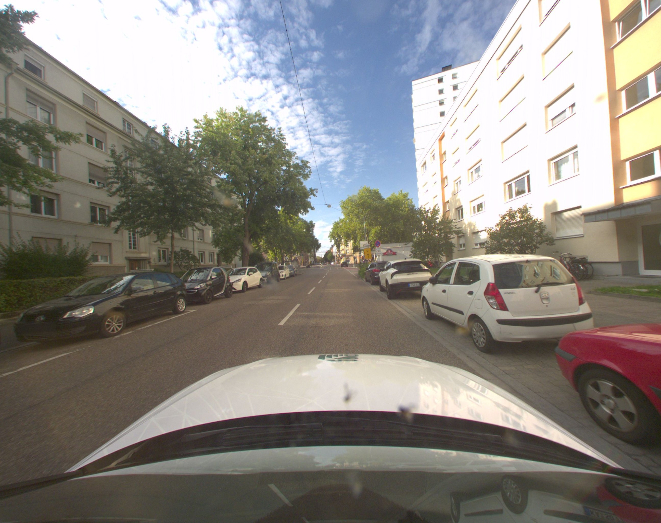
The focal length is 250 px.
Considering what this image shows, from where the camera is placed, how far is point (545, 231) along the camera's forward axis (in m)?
13.4

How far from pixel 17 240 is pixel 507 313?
23.6 metres

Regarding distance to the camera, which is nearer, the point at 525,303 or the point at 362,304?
the point at 525,303

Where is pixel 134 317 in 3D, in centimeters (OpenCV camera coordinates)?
(-511, 144, 631)

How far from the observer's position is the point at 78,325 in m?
5.07

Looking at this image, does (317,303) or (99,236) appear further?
(99,236)

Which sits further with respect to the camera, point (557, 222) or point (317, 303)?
point (557, 222)

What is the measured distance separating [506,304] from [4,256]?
19747 millimetres

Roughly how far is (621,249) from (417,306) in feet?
29.7

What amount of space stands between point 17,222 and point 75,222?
125 inches

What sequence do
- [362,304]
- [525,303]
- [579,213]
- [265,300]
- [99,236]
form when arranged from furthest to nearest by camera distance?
[99,236]
[579,213]
[265,300]
[362,304]
[525,303]

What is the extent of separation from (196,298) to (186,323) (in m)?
3.65

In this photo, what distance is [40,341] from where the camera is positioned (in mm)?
5412

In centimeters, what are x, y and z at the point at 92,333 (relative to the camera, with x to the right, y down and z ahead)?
(-510, 152, 521)

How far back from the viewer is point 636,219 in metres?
8.76

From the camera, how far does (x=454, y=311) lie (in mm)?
4871

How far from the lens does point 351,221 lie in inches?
2356

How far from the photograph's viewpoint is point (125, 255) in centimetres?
2177

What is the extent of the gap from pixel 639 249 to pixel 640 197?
202 centimetres

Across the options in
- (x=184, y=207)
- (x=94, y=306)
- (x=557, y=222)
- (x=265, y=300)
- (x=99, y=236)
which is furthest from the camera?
(x=99, y=236)

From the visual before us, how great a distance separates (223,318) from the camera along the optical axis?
7.05 metres

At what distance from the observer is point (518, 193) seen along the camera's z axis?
1755 cm

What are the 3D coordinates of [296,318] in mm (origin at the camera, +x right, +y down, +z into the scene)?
(-1057, 1597, 6827)
